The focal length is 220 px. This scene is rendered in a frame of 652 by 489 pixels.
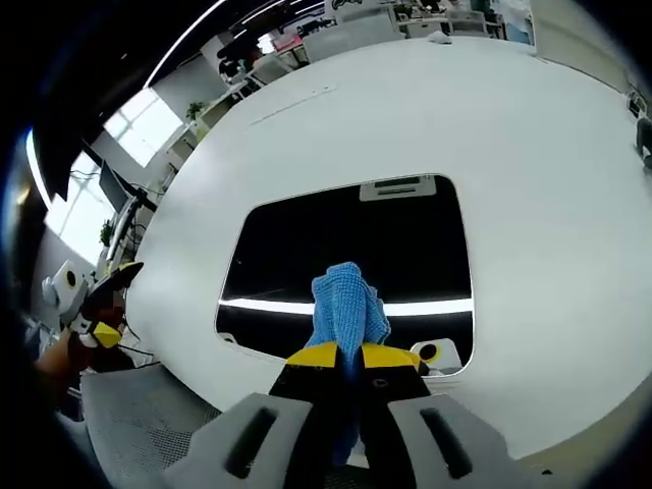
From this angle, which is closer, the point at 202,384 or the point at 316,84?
the point at 202,384

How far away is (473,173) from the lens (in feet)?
0.527

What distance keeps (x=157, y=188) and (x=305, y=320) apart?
5114mm

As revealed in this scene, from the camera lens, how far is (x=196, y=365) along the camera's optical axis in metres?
0.177

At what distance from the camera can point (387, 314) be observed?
0.132 m

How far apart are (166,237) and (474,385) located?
0.578 m

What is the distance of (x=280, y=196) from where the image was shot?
0.250 meters

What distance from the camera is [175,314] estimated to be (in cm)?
23.4

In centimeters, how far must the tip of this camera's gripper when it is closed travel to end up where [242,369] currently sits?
11.4

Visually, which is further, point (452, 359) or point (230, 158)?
point (230, 158)

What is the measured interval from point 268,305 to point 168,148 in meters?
5.092

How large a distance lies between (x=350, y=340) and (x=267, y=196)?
223mm

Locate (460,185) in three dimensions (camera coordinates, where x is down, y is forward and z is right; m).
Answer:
(-0.053, 0.160, 0.108)

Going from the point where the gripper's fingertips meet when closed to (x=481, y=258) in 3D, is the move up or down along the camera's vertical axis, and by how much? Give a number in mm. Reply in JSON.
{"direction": "up", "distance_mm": 47}

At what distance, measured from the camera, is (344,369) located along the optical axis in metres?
0.088

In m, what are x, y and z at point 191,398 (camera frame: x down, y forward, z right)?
(0.176, 0.155, -0.169)

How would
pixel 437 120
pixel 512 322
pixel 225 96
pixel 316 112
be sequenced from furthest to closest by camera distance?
pixel 225 96 → pixel 316 112 → pixel 437 120 → pixel 512 322

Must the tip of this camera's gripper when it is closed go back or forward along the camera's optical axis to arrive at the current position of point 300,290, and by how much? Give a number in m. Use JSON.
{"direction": "forward", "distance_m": 0.040}

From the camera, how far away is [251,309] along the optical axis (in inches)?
7.01

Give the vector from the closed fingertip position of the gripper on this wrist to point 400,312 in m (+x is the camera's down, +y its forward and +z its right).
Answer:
(-0.013, 0.001, 0.030)

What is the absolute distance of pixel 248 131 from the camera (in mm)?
480

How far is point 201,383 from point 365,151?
0.326m

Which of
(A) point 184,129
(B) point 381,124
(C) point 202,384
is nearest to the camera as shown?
(C) point 202,384

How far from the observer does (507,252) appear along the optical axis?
0.119m

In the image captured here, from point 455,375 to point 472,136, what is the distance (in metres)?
0.234

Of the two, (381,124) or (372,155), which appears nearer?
(372,155)

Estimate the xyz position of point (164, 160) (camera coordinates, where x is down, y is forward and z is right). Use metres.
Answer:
(-1.888, 3.257, -3.790)
